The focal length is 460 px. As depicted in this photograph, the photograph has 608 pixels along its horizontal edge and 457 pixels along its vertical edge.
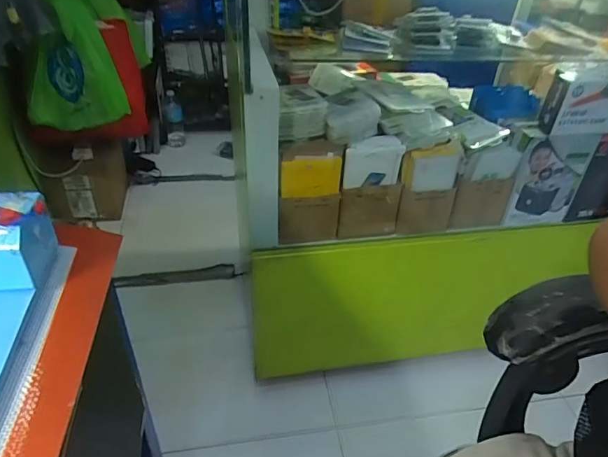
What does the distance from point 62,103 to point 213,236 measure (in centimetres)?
63.8

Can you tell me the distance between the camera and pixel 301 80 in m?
1.03

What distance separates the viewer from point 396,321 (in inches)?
41.92

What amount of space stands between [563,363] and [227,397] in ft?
2.83

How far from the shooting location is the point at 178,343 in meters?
1.25

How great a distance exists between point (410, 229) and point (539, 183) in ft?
0.91

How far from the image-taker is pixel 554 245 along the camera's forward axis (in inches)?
40.38

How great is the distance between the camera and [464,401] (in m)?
1.10

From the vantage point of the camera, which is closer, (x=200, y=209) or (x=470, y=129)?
(x=470, y=129)

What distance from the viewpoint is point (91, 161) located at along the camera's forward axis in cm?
163.9

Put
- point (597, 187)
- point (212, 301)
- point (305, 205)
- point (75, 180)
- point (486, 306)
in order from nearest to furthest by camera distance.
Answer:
point (305, 205) < point (597, 187) < point (486, 306) < point (212, 301) < point (75, 180)

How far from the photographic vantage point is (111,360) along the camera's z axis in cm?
44.4

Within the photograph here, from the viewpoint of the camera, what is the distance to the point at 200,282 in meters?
1.45

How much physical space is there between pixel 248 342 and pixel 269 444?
0.34 meters

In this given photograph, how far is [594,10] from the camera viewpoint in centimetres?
145.9

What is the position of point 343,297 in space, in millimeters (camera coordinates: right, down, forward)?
(88, 152, 999)

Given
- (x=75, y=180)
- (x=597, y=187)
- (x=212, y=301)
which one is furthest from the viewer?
(x=75, y=180)

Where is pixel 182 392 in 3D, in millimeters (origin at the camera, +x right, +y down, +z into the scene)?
(-294, 396, 1107)

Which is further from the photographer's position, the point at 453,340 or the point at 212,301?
the point at 212,301

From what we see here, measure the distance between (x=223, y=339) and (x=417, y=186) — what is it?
746 mm

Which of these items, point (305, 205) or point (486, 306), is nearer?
point (305, 205)

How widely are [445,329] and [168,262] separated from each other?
2.976 ft

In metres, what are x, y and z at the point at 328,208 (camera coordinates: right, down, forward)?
(0.046, -0.038, 0.858)
